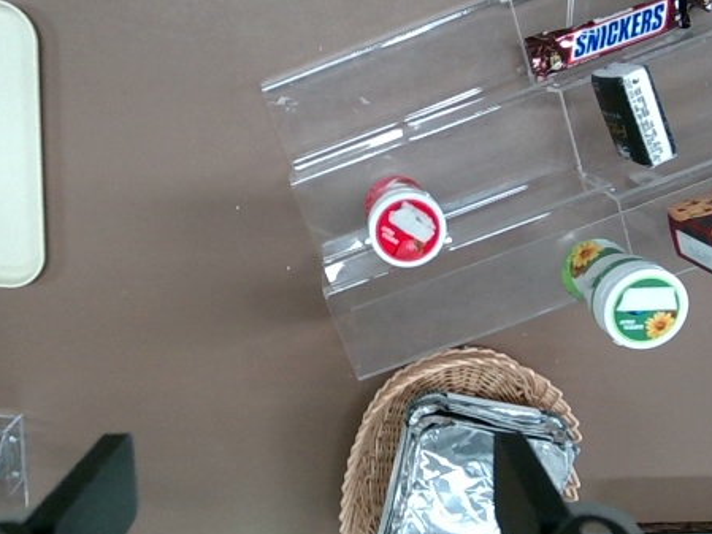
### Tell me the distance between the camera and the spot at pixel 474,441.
57.0 cm

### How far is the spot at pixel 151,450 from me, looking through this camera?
66.6 cm

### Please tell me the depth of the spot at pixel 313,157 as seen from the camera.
57.2 cm

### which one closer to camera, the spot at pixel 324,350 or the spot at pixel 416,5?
The spot at pixel 416,5

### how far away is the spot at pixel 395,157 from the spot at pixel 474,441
26.3 cm

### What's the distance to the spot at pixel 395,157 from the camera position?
56.8 cm

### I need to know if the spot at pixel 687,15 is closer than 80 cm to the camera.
Yes

